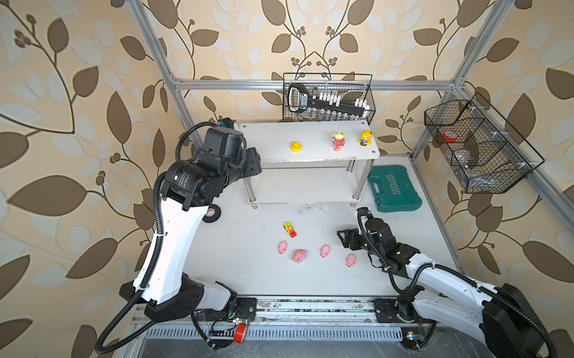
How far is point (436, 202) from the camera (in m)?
1.074
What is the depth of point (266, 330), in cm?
71.8
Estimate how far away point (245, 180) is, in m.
0.834
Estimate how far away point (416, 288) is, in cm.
66.2
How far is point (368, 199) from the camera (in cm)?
103.4
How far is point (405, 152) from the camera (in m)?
1.241
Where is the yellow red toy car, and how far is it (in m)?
(288, 226), 0.930 m
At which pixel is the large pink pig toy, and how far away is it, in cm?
(298, 256), 82.4 cm
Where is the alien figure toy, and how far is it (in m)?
(338, 141), 0.717 m
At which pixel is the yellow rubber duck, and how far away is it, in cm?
(295, 147), 73.9 cm
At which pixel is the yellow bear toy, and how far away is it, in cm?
(364, 139), 76.0 cm
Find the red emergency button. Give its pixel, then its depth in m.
(241, 330), 0.676 m
